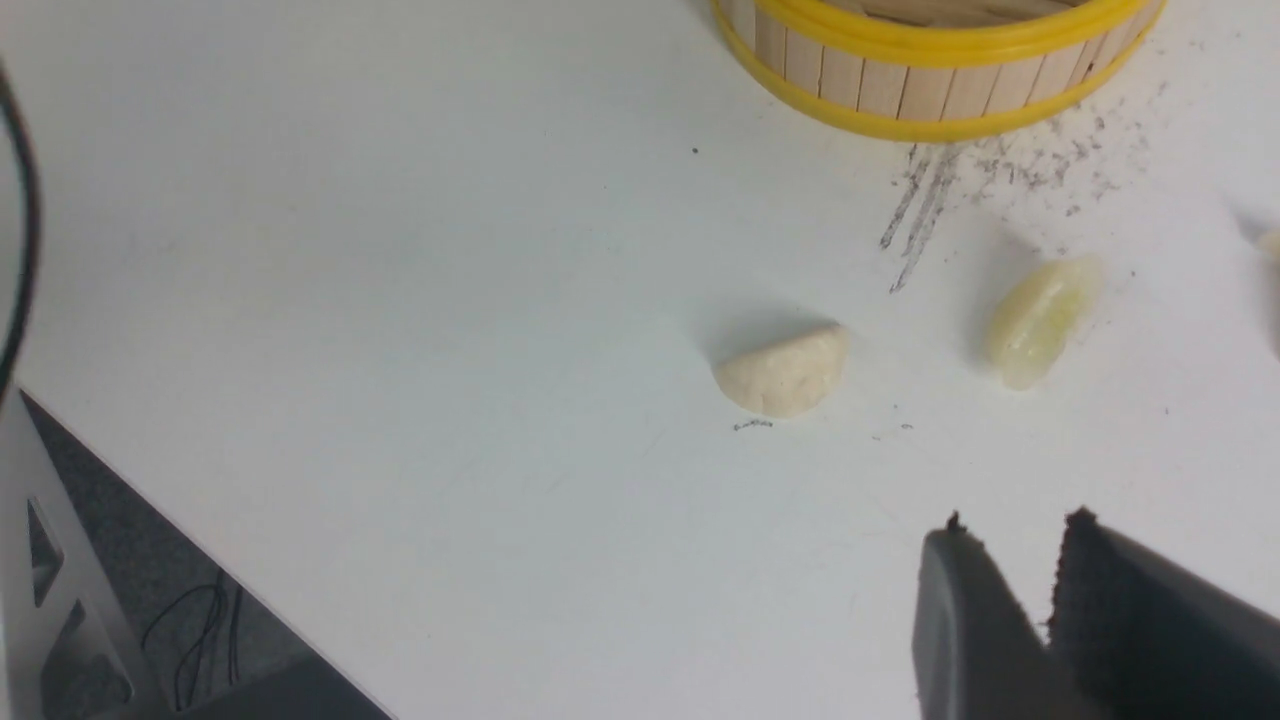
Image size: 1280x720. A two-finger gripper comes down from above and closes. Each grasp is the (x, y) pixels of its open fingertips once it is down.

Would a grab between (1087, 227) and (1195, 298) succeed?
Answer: No

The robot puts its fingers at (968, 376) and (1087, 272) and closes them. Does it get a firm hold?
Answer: Yes

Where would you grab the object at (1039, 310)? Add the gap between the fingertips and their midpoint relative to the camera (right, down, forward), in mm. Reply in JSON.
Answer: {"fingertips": [[976, 291], [1083, 362]], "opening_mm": 51, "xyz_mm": [153, -21, 376]}

